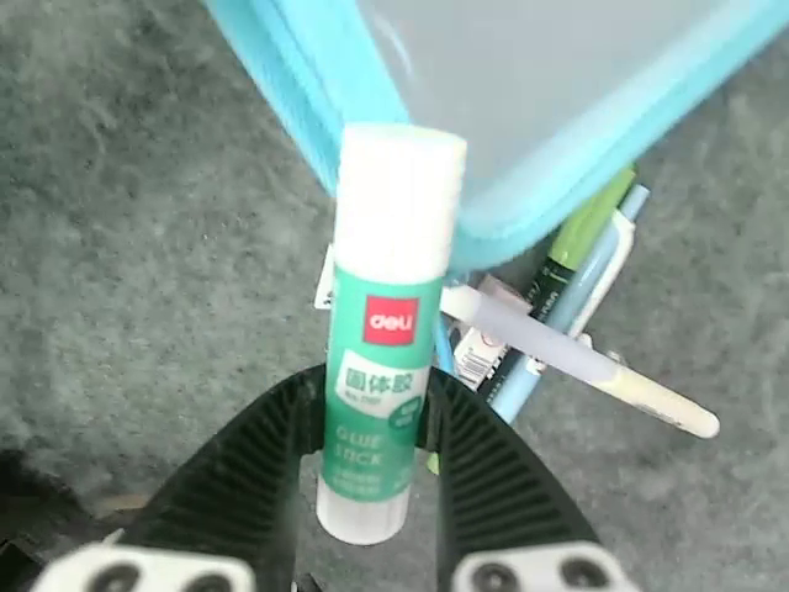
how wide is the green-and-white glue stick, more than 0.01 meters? Yes
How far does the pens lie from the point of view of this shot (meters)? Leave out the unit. 0.200
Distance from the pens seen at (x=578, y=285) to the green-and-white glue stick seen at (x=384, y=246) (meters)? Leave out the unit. 0.122
